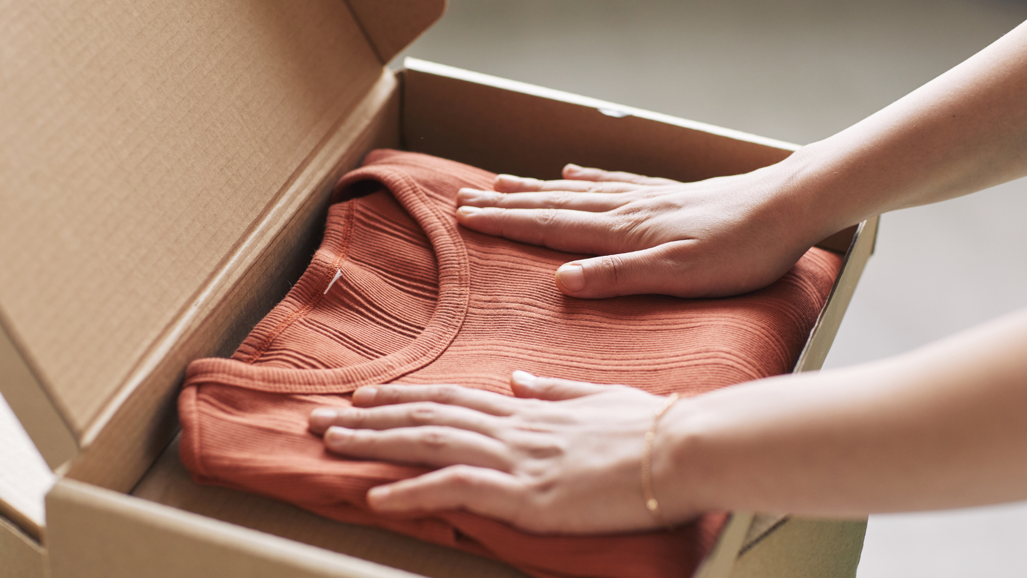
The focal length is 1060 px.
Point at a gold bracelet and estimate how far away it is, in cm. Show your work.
Pixel: (648, 458)
Endpoints: (649, 512), (672, 393)
Apparent span = sqrt((672 - 649)^2 + (512 - 393)^2) = 121 px
True span: about 5.8 cm
Distance = focal length * true span / apparent span = 1060 * 5.8 / 121 = 50.8 cm
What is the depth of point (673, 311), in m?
0.65
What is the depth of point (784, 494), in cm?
49.0
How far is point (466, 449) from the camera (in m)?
0.54
